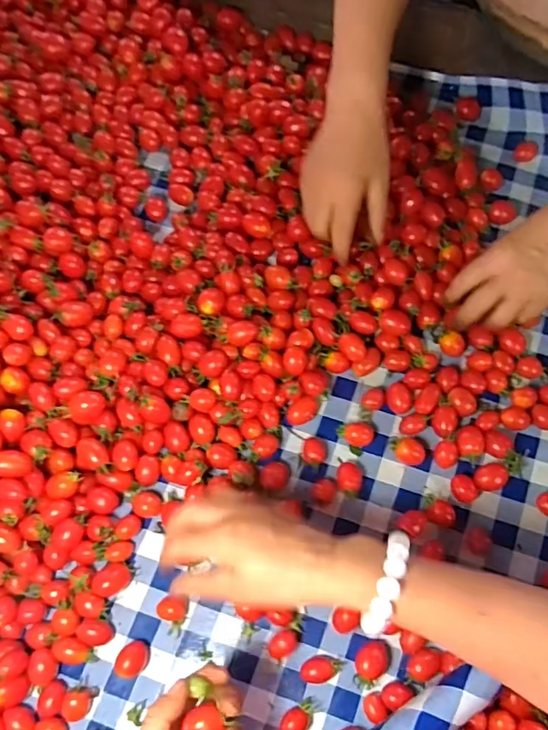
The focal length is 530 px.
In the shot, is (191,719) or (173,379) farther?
(173,379)

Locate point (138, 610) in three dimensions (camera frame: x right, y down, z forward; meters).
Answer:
(-0.128, 0.233, 0.474)

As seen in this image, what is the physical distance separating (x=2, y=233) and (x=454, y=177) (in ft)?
1.66

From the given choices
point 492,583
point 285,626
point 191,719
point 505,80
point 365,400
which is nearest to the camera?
point 492,583

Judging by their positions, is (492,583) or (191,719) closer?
(492,583)

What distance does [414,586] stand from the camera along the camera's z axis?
319mm

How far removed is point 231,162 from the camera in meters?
0.71

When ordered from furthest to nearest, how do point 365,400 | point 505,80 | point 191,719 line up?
1. point 505,80
2. point 365,400
3. point 191,719

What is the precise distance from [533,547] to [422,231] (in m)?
0.37

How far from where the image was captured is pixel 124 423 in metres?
0.54

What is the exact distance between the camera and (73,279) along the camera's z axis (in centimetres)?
62.0

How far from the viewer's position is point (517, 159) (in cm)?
71.7

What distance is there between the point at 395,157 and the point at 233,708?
23.43 inches

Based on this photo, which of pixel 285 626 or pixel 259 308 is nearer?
pixel 285 626

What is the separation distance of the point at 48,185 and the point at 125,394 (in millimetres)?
299

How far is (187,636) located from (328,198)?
17.49 inches

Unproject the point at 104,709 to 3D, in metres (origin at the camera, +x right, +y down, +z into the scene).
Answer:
(-0.153, 0.309, 0.435)

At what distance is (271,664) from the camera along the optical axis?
1.444ft

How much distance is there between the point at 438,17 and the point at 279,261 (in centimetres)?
36.0

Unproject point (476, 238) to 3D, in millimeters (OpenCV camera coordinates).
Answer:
(234, -137, 635)

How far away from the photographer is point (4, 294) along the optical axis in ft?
1.91

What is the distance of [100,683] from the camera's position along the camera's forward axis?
0.45m

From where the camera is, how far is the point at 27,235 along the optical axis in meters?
0.64
